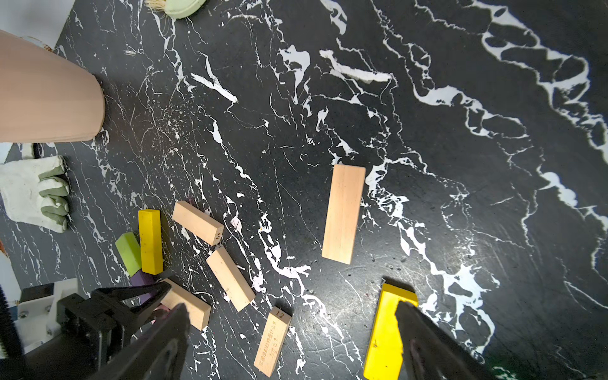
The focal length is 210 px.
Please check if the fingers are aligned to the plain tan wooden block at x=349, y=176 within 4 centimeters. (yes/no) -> no
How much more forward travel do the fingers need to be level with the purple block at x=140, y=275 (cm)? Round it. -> 18 centimeters
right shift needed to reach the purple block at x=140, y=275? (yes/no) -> no
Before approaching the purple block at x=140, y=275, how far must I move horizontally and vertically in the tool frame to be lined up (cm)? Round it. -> 24 centimeters to the left, 17 centimeters down
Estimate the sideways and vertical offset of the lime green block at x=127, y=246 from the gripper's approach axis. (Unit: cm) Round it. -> 27 centimeters to the left, 13 centimeters down
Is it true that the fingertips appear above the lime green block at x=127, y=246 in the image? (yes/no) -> no
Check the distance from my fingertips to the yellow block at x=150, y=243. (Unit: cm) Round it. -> 31 centimeters
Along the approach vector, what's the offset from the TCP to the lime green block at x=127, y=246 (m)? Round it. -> 0.20 meters
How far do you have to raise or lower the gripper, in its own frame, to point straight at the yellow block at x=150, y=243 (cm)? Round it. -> 12 centimeters down
